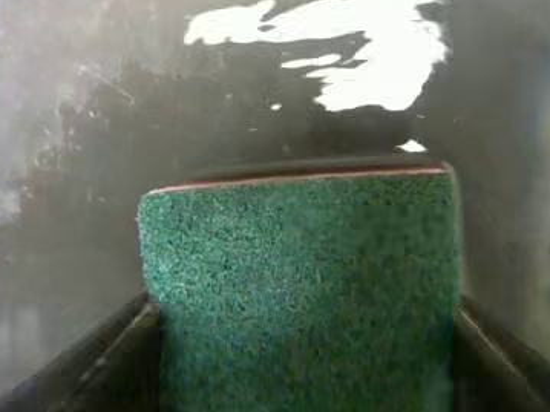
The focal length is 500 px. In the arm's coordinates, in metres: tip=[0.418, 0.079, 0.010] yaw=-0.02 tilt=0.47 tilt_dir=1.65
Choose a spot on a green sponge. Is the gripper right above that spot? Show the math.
Green sponge: at (301, 267)
Where the gripper would land: (301, 318)
Offset right in the image ~ 0.000 m
Offset up in the image ~ 0.011 m
Image right, in the arm's axes = (cos(yaw), sin(yaw)) = (cos(-0.02), sin(-0.02)) = (1.000, -0.020)
Image up, in the arm's axes = (-sin(yaw), cos(yaw)) = (0.020, 1.000)
Move = offset right * image right + offset up * image up = 0.000 * (1.000, -0.020) + 0.011 * (0.020, 1.000) = (0.000, 0.011) m
Target = tip + move = (0.418, 0.079) + (0.000, 0.011) = (0.418, 0.090) m
Distance to move = sqrt(0.000**2 + 0.011**2) = 0.011 m
Lined up (within 0.02 m)? 0.011 < 0.02, so yes
